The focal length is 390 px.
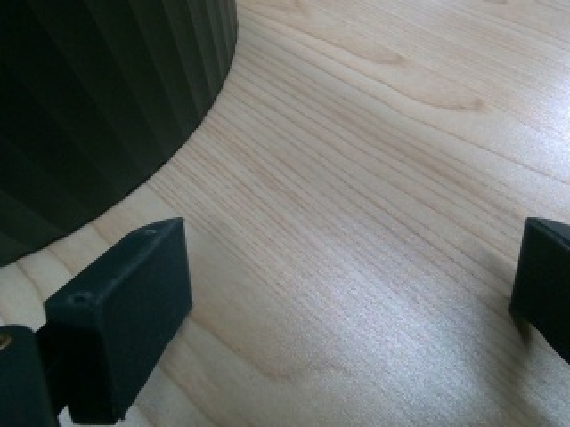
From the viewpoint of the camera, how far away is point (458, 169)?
114mm

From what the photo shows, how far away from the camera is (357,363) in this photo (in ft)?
0.300

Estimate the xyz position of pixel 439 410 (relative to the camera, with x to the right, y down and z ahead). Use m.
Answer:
(0.035, 0.045, 0.085)

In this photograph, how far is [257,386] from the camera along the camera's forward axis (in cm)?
9.2

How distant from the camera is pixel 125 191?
0.118m

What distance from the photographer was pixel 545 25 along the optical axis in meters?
0.142

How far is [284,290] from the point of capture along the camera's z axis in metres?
0.102

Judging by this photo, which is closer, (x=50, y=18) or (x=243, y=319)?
(x=50, y=18)

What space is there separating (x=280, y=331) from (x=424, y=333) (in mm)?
36

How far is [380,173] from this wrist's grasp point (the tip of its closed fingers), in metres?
0.022

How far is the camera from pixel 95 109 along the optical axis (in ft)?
0.307

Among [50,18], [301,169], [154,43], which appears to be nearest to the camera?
[50,18]

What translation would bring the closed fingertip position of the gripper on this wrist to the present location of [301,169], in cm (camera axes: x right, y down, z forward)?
(-1.4, -2.0, 0.8)

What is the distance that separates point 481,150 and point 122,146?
10.6cm

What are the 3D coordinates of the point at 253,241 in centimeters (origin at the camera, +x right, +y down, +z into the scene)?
(-0.8, 0.8, 10.9)

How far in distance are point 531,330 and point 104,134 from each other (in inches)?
4.60

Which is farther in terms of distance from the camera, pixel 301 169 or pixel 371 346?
pixel 301 169

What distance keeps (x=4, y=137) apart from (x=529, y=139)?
14.0cm

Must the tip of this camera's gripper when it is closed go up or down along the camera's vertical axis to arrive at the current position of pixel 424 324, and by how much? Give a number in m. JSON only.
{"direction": "down", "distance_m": 0.021}

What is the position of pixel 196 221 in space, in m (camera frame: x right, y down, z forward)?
(-0.025, 0.002, 0.114)

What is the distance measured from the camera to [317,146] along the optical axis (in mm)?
123

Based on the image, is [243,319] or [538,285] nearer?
[538,285]

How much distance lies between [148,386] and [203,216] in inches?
1.81

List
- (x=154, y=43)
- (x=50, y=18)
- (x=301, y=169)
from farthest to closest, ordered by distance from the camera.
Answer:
(x=301, y=169)
(x=154, y=43)
(x=50, y=18)

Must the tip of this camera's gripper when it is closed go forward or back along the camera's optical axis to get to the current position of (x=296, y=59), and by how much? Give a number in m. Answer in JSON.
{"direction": "forward", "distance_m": 0.032}

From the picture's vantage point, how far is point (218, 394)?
0.301ft

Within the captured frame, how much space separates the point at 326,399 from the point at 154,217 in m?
0.069
